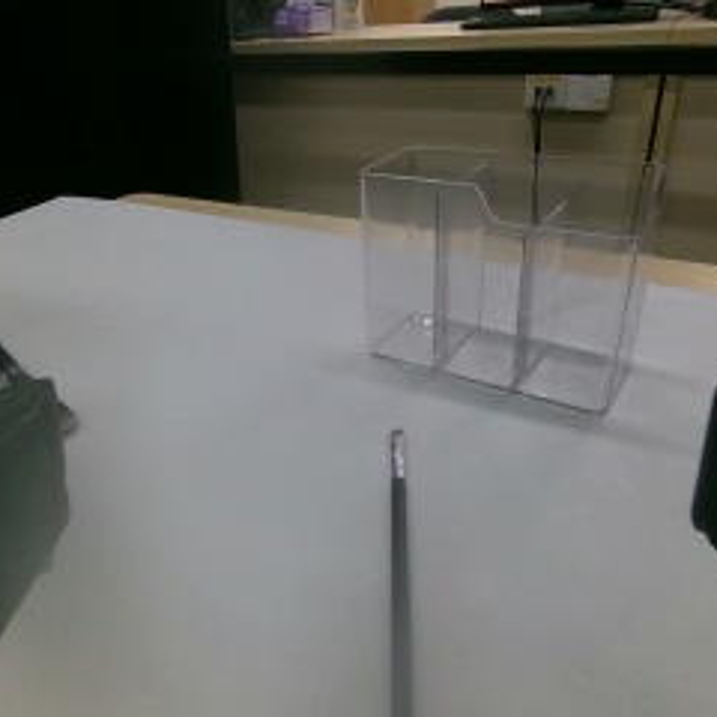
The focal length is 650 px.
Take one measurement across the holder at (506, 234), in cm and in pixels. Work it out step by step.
Physical size ≈ 11.4 cm
Edge pixels: (498, 386), (515, 157)
Size in the image = √((515 - 498)² + (386 - 157)²) = 230 px
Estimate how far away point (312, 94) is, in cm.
166.9
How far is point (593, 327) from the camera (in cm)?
27.5
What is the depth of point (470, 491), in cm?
25.6
